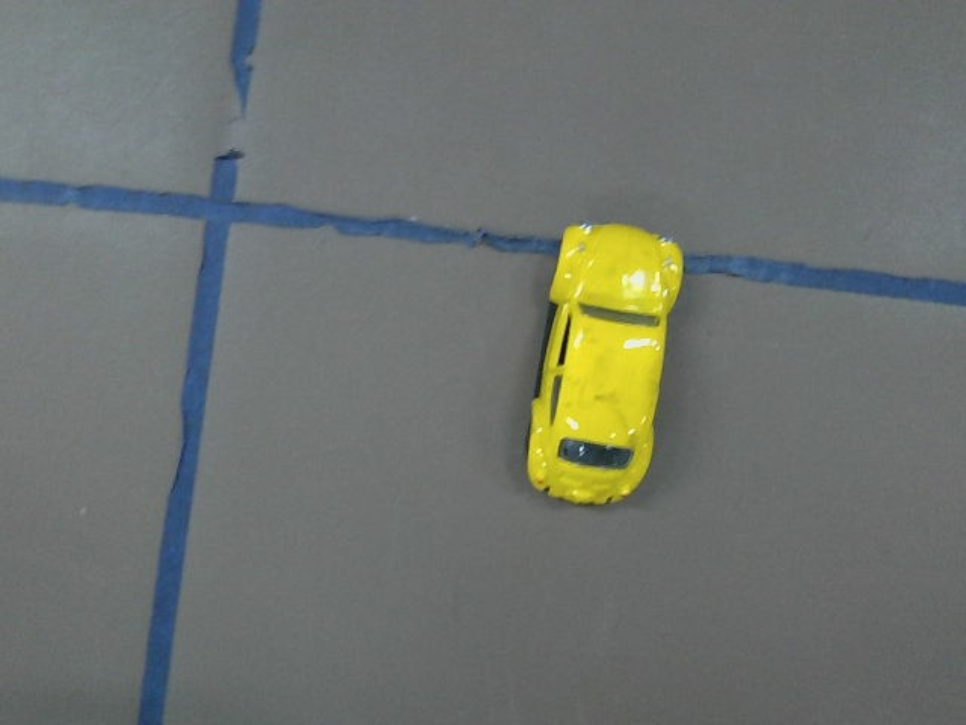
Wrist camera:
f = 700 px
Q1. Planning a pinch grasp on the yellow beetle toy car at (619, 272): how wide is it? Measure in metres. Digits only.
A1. 0.044

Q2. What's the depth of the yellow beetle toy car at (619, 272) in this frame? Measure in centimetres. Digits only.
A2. 26.0

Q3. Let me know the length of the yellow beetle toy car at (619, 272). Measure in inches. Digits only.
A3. 4.2

